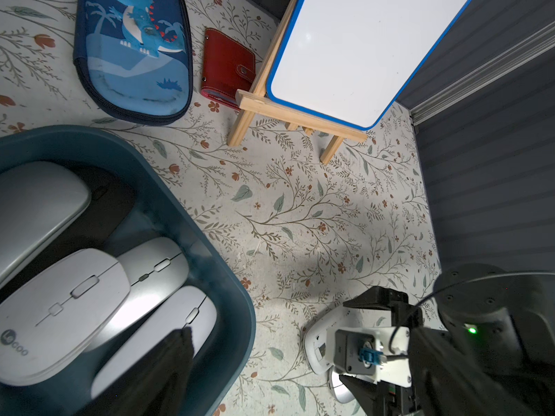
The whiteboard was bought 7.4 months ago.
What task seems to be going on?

A robot seems to be sorting computer mice into a bin.

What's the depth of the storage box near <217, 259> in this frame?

23.1 cm

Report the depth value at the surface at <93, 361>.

21.6 cm

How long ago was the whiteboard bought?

7.4 months ago.

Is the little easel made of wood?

Yes, it looks wooden.

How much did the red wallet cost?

Can't tell from the photo.

